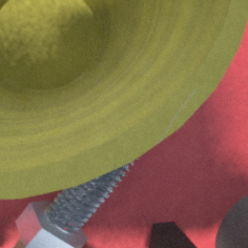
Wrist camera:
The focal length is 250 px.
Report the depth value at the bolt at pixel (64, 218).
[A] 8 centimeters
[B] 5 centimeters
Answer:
[A] 8 centimeters
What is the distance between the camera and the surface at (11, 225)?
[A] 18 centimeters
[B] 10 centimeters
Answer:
[B] 10 centimeters
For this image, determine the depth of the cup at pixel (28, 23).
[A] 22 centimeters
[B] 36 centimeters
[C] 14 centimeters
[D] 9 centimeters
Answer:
[D] 9 centimeters
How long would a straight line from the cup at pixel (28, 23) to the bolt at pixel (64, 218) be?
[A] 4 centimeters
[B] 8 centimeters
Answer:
[B] 8 centimeters
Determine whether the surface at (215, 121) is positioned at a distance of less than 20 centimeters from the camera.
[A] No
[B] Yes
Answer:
[B] Yes
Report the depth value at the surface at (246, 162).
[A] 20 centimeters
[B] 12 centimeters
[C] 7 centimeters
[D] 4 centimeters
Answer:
[B] 12 centimeters
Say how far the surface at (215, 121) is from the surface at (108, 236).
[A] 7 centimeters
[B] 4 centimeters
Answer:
[A] 7 centimeters
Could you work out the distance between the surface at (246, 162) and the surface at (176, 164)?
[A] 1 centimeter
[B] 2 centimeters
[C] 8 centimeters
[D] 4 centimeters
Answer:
[D] 4 centimeters
